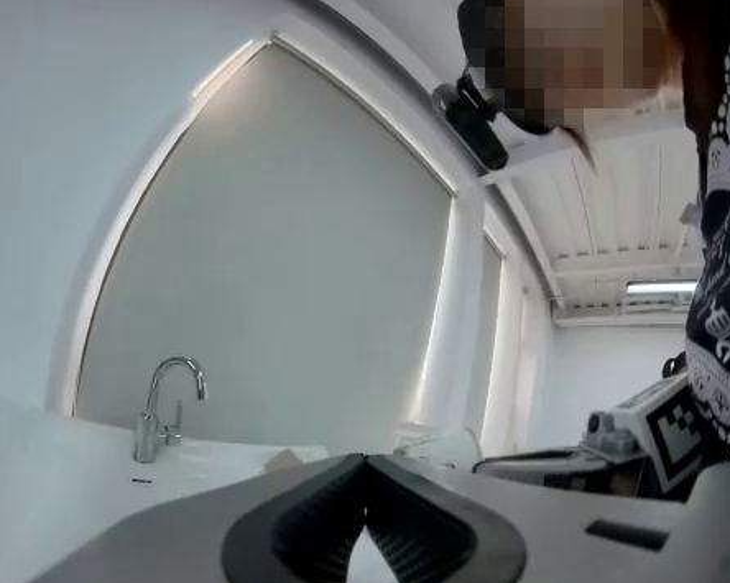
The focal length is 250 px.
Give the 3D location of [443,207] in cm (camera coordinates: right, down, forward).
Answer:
(57.8, -63.9, 181.1)

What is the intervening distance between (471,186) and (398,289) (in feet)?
3.82

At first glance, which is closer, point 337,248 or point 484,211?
point 337,248

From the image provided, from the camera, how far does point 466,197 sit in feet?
6.13

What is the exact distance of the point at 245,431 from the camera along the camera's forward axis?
72.7cm

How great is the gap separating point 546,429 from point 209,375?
4251mm

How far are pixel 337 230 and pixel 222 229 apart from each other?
49.7 centimetres

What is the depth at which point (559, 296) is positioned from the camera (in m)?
3.17

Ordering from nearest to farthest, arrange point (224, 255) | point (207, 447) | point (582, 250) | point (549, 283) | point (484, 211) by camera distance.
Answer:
point (207, 447) → point (224, 255) → point (484, 211) → point (582, 250) → point (549, 283)

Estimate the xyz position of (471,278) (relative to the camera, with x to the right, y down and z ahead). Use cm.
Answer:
(71.6, -10.3, 161.7)

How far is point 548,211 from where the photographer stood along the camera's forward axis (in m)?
2.21

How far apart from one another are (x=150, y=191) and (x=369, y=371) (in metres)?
1.14

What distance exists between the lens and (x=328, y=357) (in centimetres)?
100.4

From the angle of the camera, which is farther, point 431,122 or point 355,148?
point 431,122

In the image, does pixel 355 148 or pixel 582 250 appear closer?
pixel 355 148

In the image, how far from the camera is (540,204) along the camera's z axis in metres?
2.17

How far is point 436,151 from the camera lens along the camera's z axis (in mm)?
1635

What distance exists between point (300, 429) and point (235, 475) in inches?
16.84

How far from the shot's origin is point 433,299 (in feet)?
5.16

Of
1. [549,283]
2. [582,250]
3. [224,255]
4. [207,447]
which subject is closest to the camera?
[207,447]

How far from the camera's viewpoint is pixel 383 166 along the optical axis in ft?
4.63

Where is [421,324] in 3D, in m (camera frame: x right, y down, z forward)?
(0.345, 0.194, 1.469)

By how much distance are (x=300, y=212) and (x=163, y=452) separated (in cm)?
94.0
